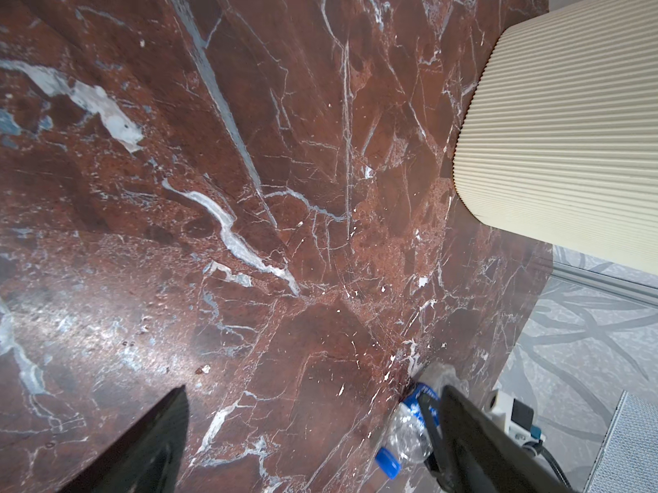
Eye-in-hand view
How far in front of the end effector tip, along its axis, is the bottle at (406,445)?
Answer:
178 mm
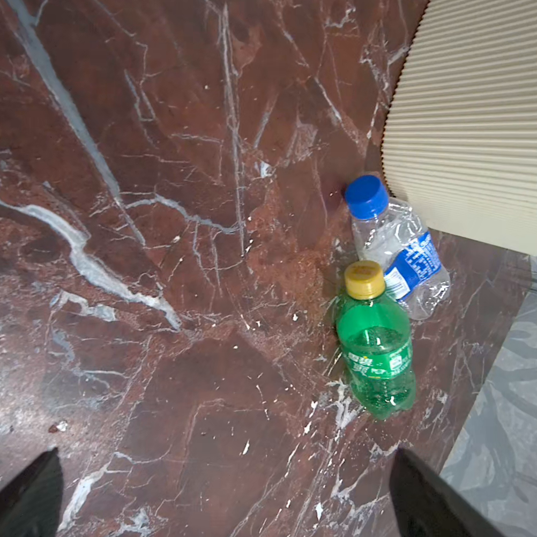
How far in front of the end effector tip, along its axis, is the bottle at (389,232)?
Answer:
226 mm
